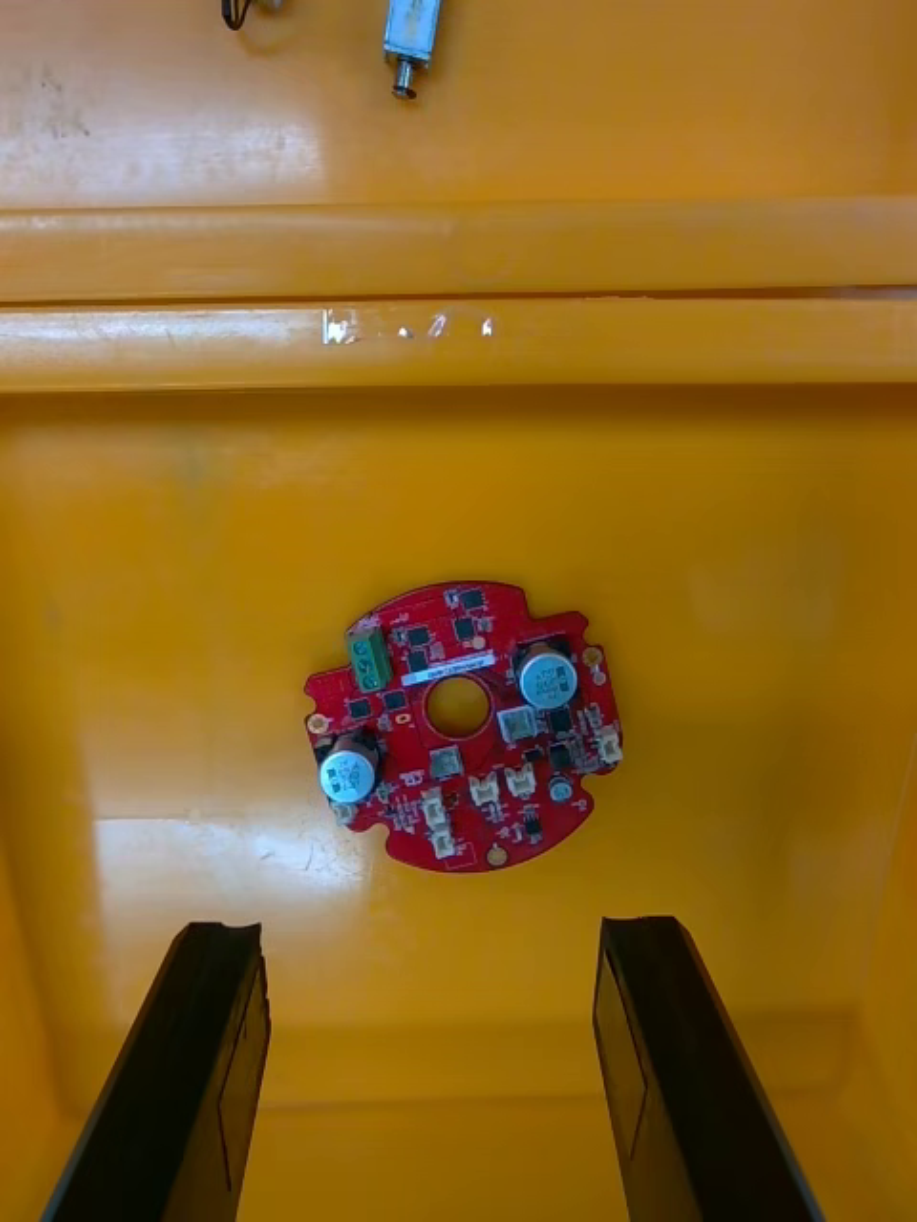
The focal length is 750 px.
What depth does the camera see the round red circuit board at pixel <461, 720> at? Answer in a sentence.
It's roughly 22.9 cm from the lens.

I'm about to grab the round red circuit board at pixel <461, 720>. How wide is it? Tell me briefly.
The round red circuit board at pixel <461, 720>: about 8.8 cm.

